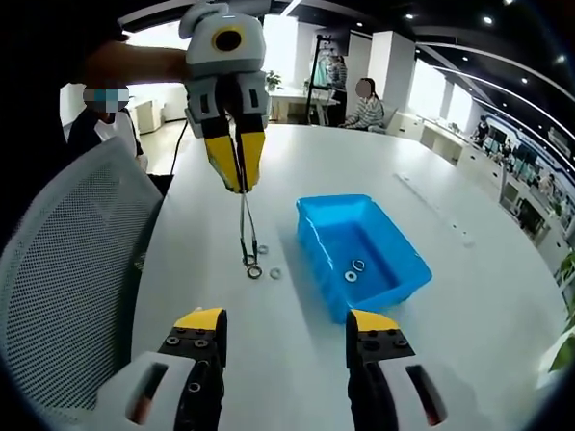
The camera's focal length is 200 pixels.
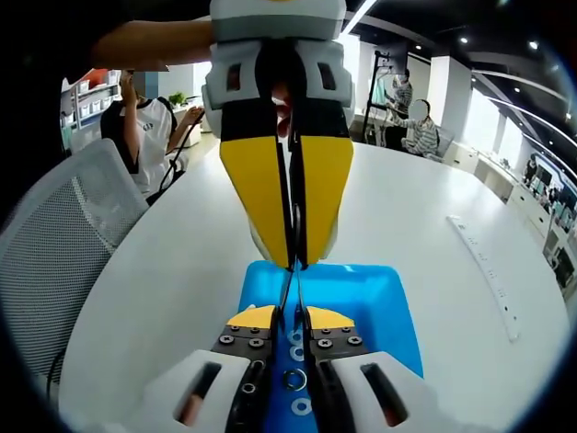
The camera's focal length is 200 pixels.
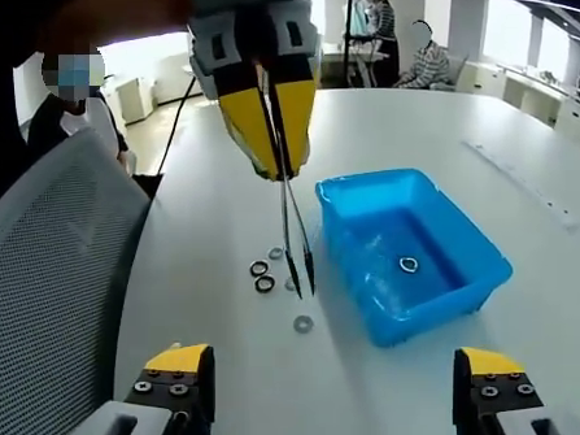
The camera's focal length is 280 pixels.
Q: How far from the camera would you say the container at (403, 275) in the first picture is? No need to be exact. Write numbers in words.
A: twenty-two centimetres
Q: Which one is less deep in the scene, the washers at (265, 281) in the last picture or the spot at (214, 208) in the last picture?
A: the washers at (265, 281) in the last picture
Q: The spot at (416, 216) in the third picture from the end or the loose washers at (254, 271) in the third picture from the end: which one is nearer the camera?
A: the loose washers at (254, 271) in the third picture from the end
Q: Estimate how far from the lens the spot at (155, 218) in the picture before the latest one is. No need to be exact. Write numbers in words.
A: twenty-six centimetres
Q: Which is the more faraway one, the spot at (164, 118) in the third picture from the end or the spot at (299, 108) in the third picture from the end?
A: the spot at (164, 118) in the third picture from the end
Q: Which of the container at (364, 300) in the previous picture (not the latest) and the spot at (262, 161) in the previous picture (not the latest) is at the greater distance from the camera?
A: the container at (364, 300) in the previous picture (not the latest)
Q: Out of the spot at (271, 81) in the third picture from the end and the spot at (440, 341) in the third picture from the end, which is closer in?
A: the spot at (440, 341) in the third picture from the end
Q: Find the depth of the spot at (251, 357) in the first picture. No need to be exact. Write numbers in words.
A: sixteen centimetres
